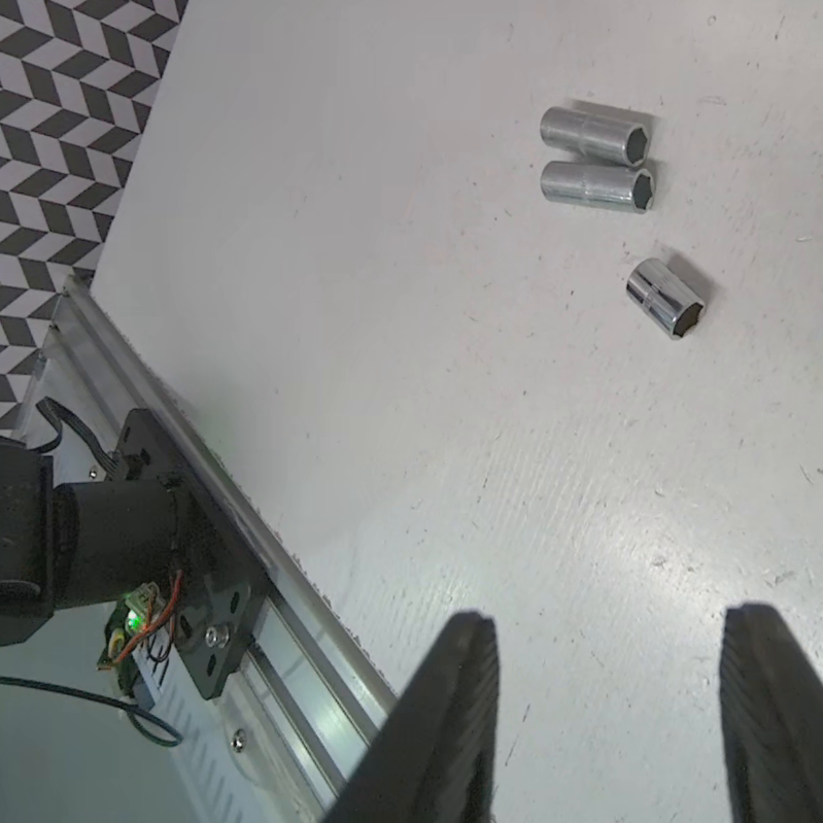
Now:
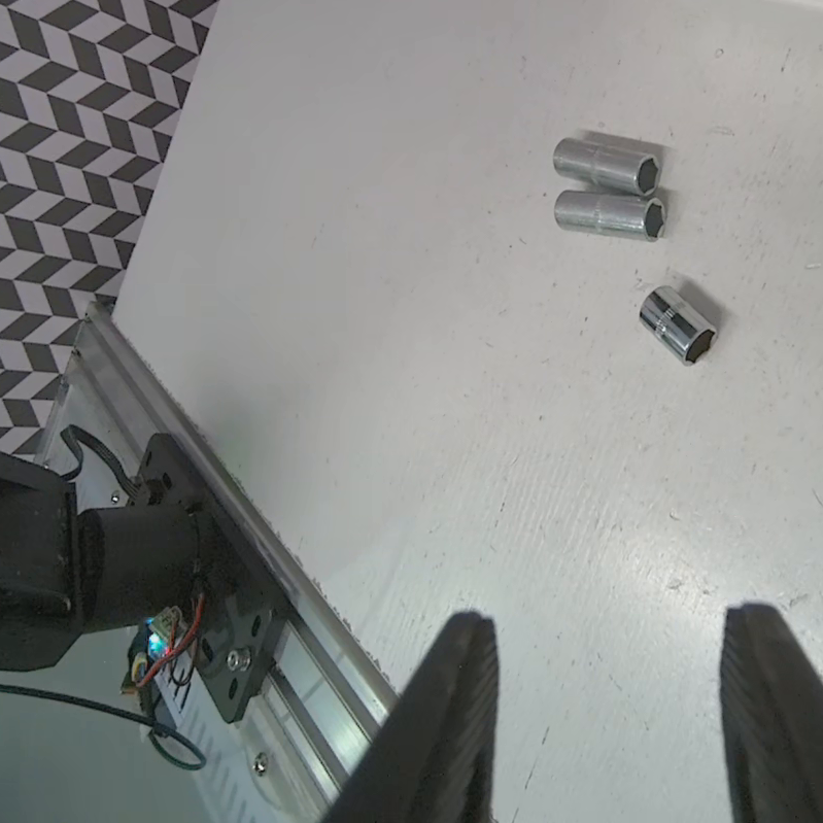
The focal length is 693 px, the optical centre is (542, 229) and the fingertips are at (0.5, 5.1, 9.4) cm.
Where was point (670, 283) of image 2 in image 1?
[658, 256]
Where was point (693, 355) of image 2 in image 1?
[681, 330]
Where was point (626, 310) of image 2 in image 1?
[613, 284]
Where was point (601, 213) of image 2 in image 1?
[588, 184]
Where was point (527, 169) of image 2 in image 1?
[514, 139]
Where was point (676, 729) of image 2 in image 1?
[659, 706]
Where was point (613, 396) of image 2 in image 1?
[599, 371]
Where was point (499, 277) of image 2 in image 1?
[483, 250]
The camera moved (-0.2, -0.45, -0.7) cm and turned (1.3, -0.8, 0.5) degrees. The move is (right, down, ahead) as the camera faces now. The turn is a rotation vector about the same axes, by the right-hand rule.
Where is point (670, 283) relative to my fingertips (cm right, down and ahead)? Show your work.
Match in image 1: (658, 256)
Lens distortion: small, but non-square pixels can throw off triangulation
Depth by eye: about 26.1 cm
Right of the camera = (x - centre x) * depth / focal length = (670 - 542) * 26.1 / 693 = 4.8 cm
Down from the camera = (y - centre y) * depth / focal length = (283 - 229) * 26.1 / 693 = 2.0 cm
From the fingertips = (right, down, depth) - fingertips = (4.8, 2.0, 26.1) - (0.5, 5.1, 9.4) = (4.3, -3.1, 16.7) cm
Would the fingertips close on that exact spot? no
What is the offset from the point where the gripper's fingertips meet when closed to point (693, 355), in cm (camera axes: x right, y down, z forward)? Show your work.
Match in image 1: (681, 330)
Lens distortion: small, but non-square pixels can throw off triangulation
Depth by eye: about 24.3 cm
Right of the camera: about 5.3 cm
Down from the camera: about 4.1 cm
From the fingertips = (right, down, depth) - fingertips = (5.3, 4.1, 24.3) - (0.5, 5.1, 9.4) = (4.8, -1.0, 14.9) cm
Would the fingertips close on that exact spot? no
